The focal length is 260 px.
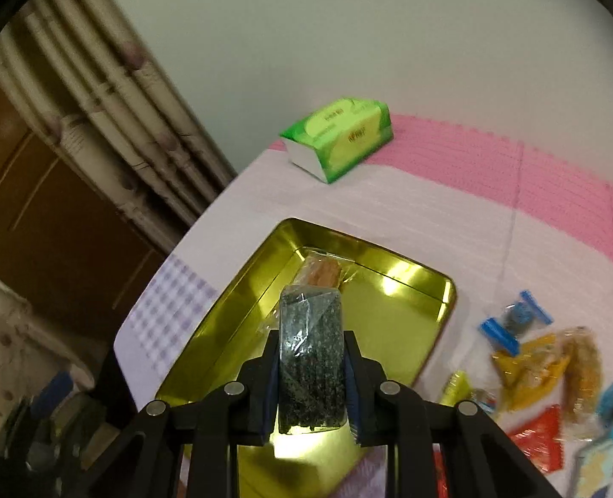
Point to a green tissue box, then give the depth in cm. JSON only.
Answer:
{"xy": [339, 138], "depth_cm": 30.9}

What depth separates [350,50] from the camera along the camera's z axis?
1.101 feet

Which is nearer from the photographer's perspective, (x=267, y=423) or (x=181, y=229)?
(x=267, y=423)

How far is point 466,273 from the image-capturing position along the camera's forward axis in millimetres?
209

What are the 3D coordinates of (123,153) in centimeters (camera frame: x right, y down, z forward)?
(-58.9, -32.3, 66.4)

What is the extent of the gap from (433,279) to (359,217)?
0.132 meters

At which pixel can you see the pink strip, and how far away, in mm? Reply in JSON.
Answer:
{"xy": [526, 170], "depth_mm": 240}

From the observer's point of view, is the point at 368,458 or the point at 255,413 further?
the point at 368,458

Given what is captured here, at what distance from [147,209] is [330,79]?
0.749 m

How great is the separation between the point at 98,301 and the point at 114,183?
530mm

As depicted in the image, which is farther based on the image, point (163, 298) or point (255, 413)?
point (163, 298)

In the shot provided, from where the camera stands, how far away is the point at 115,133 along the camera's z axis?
0.617 meters

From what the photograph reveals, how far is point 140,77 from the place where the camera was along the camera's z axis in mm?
597

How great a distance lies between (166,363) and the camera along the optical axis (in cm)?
27.4

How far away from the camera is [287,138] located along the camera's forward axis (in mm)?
347

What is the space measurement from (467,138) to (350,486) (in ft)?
1.416

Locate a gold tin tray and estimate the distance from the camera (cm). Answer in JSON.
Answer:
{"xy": [402, 323], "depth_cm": 20.5}

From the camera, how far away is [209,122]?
80.2 centimetres

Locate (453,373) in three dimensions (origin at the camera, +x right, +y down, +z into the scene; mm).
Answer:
(116, 96, 167)

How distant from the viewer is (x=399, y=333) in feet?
0.661
